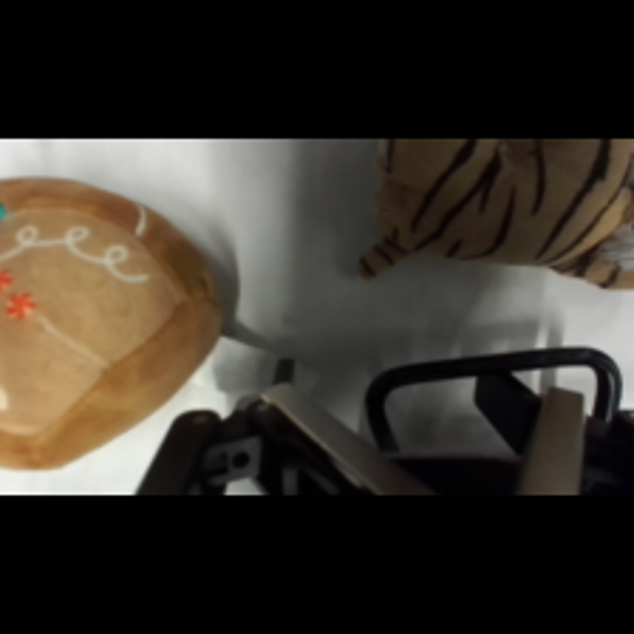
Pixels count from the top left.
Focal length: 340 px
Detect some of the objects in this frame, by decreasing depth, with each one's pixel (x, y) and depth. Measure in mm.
- tiger plush toy: [561, 205]; 108 mm
- brown plush toy: [106, 309]; 96 mm

